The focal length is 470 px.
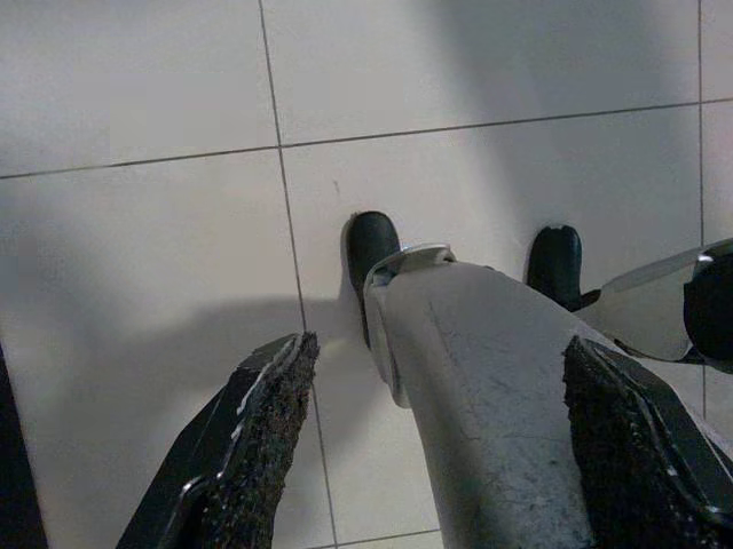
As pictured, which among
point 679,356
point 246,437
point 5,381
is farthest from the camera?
point 5,381

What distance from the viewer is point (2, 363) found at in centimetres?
57.1

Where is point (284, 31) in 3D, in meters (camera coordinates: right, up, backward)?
(-0.105, 0.296, -0.567)

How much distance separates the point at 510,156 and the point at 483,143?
0.130 feet

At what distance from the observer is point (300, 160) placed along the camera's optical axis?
1.919ft

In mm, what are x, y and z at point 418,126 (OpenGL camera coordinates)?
(61, 188, -594)

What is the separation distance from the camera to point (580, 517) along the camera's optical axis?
9.6 cm

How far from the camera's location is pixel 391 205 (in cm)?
60.1

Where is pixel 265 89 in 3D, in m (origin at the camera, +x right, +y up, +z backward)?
(-0.130, 0.226, -0.573)

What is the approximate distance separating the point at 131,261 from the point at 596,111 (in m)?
0.637

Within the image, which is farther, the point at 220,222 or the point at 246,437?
the point at 220,222

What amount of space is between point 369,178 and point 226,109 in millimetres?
195

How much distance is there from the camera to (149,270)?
0.583 m

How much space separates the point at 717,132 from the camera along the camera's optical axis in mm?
647

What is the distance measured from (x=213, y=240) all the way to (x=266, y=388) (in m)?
0.533

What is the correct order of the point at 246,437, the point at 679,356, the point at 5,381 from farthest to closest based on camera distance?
the point at 5,381
the point at 679,356
the point at 246,437

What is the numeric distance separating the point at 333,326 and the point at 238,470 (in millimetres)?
538

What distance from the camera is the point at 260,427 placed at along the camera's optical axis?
0.083 meters

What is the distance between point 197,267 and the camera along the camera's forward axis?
58.8 cm

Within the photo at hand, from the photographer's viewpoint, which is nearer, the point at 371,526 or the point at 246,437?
the point at 246,437

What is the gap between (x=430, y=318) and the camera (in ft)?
0.628

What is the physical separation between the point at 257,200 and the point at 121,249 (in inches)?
7.02

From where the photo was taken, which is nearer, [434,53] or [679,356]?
[679,356]
